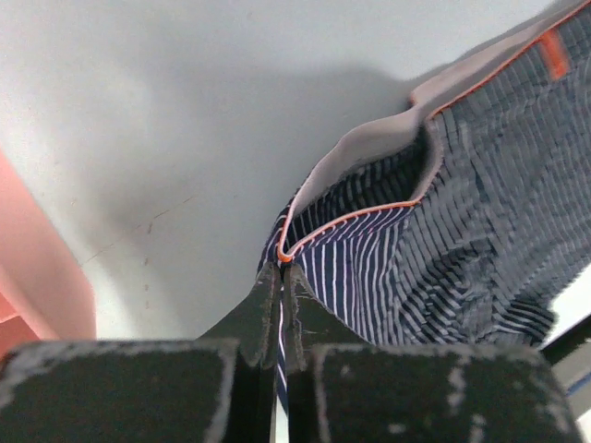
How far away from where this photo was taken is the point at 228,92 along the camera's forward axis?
19.6 centimetres

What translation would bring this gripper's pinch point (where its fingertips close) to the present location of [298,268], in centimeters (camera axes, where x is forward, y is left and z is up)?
(-1.2, -0.5, 0.3)

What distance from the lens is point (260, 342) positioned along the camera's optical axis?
7.7 cm

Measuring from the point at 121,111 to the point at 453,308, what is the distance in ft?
0.863

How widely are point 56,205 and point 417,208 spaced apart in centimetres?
21.1

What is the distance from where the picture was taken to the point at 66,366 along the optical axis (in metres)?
0.033

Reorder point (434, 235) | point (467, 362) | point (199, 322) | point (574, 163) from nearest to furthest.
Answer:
1. point (467, 362)
2. point (199, 322)
3. point (434, 235)
4. point (574, 163)

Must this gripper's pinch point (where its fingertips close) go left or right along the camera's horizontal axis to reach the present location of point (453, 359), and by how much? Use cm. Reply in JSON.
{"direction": "right", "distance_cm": 1.8}

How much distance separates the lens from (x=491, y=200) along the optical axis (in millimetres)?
286

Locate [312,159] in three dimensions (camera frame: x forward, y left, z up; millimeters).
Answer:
(227, -10, 35)

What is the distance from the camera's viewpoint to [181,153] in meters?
0.198

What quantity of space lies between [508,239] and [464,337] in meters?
0.085

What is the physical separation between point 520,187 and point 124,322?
283 mm

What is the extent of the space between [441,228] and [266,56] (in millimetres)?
170

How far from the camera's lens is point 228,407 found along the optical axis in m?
0.036

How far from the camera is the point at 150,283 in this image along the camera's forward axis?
0.710ft

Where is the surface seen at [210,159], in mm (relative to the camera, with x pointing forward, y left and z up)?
(204, 44, 32)

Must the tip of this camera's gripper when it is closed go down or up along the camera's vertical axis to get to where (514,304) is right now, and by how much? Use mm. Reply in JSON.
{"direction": "down", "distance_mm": 51}

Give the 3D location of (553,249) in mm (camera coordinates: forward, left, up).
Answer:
(331, -214, -23)

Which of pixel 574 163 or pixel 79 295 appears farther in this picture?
pixel 574 163

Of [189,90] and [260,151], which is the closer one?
[189,90]

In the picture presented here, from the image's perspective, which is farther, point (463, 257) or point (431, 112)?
point (463, 257)

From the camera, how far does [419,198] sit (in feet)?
0.843

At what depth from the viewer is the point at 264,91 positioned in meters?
0.203

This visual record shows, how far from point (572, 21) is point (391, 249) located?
19.0 centimetres

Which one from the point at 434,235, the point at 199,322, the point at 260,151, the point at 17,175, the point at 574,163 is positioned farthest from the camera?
the point at 574,163

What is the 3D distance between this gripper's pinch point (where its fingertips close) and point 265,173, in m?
0.084
